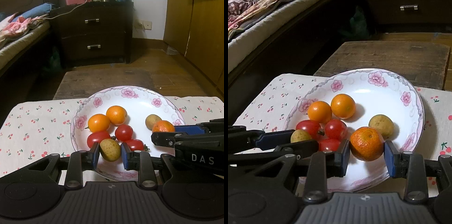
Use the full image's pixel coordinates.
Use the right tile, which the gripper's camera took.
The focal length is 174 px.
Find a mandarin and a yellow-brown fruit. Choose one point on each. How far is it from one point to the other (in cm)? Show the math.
Mandarin: pixel (367, 143), depth ≈ 13.9 cm
Yellow-brown fruit: pixel (381, 126), depth ≈ 18.8 cm
Offset in the image plane ≈ 1.8 cm
Depth offset = 18.8 − 13.9 = 4.9 cm
Distance = √(offset in the image plane² + depth offset²) = √(1.8² + 4.9²) = 5.2 cm
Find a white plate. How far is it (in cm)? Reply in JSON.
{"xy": [387, 93], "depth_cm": 24.1}
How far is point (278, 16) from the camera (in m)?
0.447
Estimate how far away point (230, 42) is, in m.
0.341
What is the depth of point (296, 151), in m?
0.146
